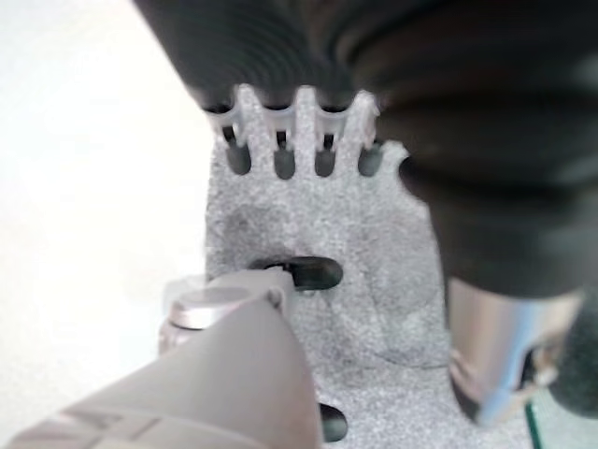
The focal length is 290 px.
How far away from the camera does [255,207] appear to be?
62.5 centimetres

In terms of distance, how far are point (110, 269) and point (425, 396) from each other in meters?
0.73

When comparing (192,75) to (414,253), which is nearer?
(192,75)

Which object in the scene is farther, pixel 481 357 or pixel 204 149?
pixel 204 149

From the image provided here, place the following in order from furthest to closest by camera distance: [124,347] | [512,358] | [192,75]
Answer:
[124,347] → [192,75] → [512,358]

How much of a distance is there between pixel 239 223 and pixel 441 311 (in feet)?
1.59

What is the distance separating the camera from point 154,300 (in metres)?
0.62

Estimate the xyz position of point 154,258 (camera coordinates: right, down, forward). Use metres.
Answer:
(-0.322, 0.032, 0.621)

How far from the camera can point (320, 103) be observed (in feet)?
0.39

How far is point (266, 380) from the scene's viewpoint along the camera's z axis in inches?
6.03

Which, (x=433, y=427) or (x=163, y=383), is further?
(x=433, y=427)

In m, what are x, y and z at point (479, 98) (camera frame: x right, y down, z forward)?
(0.027, -0.023, 0.045)

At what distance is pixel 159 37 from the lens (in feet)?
0.24

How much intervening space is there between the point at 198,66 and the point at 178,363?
0.424 feet

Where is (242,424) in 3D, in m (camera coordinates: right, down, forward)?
(-0.024, 0.068, 0.110)

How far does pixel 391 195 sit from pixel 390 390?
0.42m

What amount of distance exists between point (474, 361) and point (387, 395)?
25.83 inches

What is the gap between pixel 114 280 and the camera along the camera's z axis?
62.0cm

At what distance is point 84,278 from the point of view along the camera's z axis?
24.35 inches

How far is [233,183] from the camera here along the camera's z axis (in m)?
0.62

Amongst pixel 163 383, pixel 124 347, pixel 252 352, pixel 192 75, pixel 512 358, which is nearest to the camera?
pixel 512 358

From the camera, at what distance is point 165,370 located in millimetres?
134

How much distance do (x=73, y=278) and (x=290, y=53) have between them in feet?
2.44
